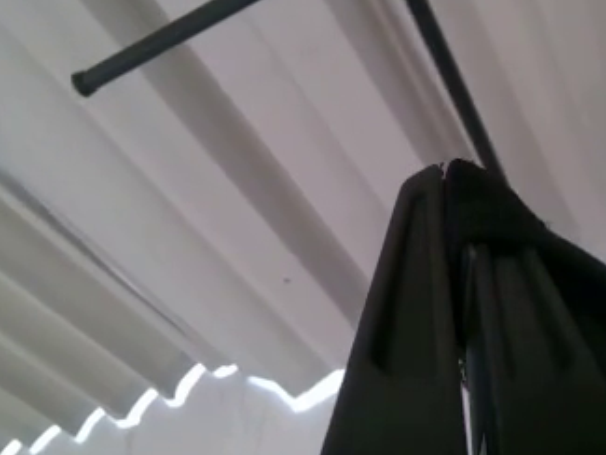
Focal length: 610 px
Q1. I want to know how far the point at <597, 228> is from the camera.
(A) 64.6 centimeters
(B) 136.7 centimeters
A1. B

Q2. So which is further, the point at <107, 414> or the point at <230, 56>?
(A) the point at <107, 414>
(B) the point at <230, 56>
A2. A

Q3. Is the camera closer to the point at <586, 43> than to the point at <248, 194>?
(A) No
(B) Yes
A3. B

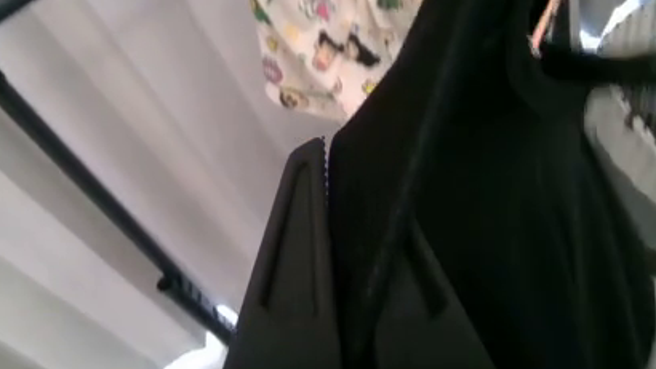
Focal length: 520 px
Q4. I want to know how far the point at <212, 160> is from the camera.
(A) 86.1 centimeters
(B) 60.2 centimeters
(C) 123.3 centimeters
(D) 42.0 centimeters
A4. C

Q5. So which is further, the point at <143, 352> or the point at <26, 294>?
(A) the point at <143, 352>
(B) the point at <26, 294>
A5. A

Q6. Is the camera closer to the point at <138, 126> than to the point at <240, 261>?
(A) Yes
(B) No
A6. A

